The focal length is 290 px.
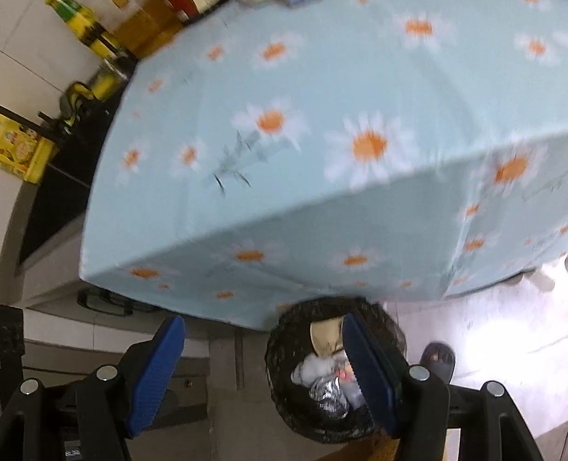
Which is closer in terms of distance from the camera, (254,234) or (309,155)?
(309,155)

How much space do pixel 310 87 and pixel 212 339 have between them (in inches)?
45.25

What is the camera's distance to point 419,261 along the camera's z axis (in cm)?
27.9

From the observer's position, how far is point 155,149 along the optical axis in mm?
256

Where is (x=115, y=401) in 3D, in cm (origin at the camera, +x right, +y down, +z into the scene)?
(-4.7, 4.8, 5.9)

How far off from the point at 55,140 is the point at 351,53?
0.738m

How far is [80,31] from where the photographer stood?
13.61 inches

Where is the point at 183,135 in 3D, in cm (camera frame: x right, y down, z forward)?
(-9.1, -8.9, 24.1)

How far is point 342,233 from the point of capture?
0.653ft

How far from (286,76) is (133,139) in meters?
0.198

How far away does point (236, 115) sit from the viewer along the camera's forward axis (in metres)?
0.215

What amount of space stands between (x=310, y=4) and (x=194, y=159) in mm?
228

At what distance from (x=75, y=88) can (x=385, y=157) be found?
2.217ft

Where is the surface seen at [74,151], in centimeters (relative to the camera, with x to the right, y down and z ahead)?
(-51.1, -20.5, 54.8)

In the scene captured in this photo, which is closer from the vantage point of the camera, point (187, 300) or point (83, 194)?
point (187, 300)

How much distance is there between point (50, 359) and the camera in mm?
505

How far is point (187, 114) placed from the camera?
25.3 cm

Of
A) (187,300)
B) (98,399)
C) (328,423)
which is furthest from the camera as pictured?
(328,423)

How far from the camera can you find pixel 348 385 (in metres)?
0.439

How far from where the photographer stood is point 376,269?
0.291m

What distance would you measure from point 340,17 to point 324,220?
0.205 m

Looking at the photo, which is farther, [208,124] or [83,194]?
[83,194]

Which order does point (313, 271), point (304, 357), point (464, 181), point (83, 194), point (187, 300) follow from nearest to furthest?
point (464, 181), point (313, 271), point (187, 300), point (304, 357), point (83, 194)
